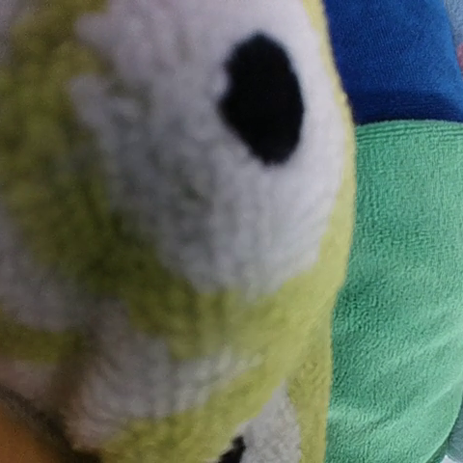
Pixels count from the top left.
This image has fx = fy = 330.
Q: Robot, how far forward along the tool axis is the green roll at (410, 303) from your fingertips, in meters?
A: 0.010 meters
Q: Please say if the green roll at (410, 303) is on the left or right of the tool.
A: Right
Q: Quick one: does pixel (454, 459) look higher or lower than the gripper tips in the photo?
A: Lower
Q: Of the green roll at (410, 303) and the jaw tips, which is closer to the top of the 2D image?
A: The green roll at (410, 303)
